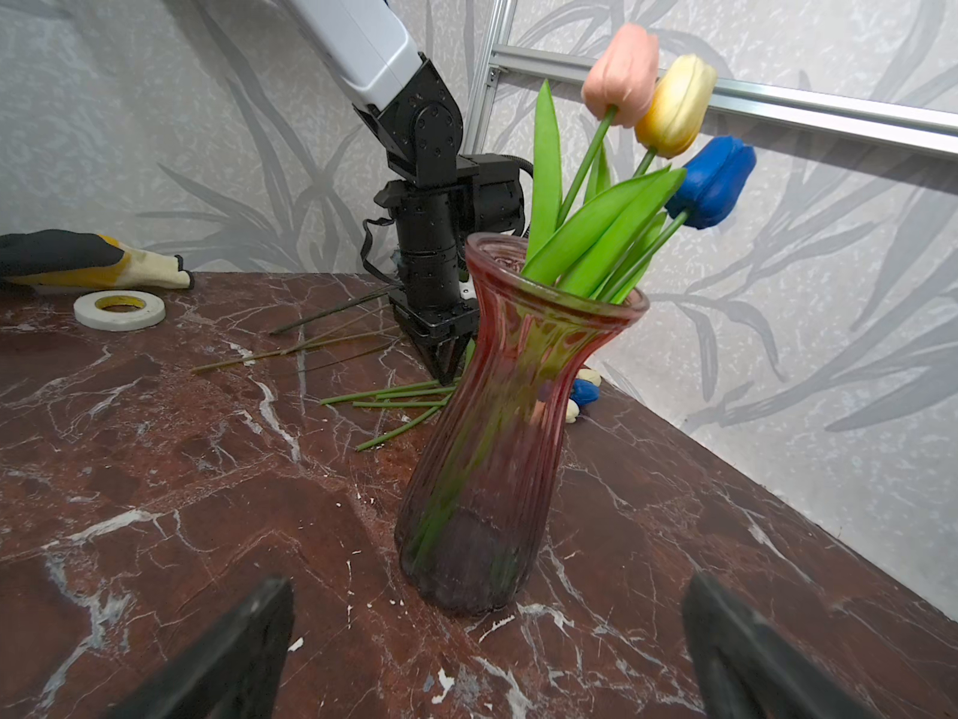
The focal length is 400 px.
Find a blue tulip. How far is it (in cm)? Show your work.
Pixel: (720, 168)
Edge pixels: (685, 168), (738, 195)
Size in the image = sqrt((738 - 685)^2 + (195 - 168)^2) = 59 px
Real size: about 3.1 cm
Depth = focal length * real size / size in the image = 400 * 3.1 / 59 = 21.0 cm
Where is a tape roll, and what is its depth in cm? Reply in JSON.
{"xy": [145, 313], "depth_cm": 43.8}
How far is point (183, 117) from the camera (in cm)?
54.7
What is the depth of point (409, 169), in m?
0.34
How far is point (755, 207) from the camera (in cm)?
52.5
